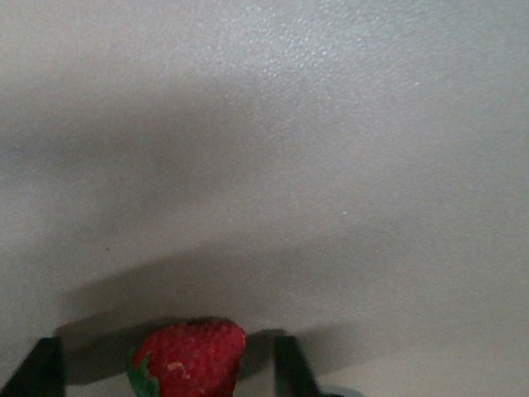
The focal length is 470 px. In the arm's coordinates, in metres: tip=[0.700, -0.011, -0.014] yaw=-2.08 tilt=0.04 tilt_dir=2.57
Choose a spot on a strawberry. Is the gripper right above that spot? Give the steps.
Strawberry: pixel (185, 368)
Where the gripper would land: (168, 353)
Error right in the picture ~ 0.007 m
Error up in the picture ~ 0.013 m, ignoring height (the point only appears below the landing spot because of the viewpoint)
Picture right, in the arm's axes = (cos(yaw), sin(yaw)) = (cos(-2.08), sin(-2.08)) = (-0.487, -0.873)
Picture up, in the arm's axes = (-sin(yaw), cos(yaw)) = (0.873, -0.487)
Move = error right * picture right + error up * picture up = 0.007 * (-0.487, -0.873) + 0.013 * (0.873, -0.487) = (0.008, -0.012) m
Target = tip + move = (0.700, -0.011) + (0.008, -0.012) = (0.708, -0.023) m
Distance to move = sqrt(0.008**2 + (-0.012)**2) = 0.014 m
Lined up (within 0.02 m)? 0.014 < 0.02, so yes
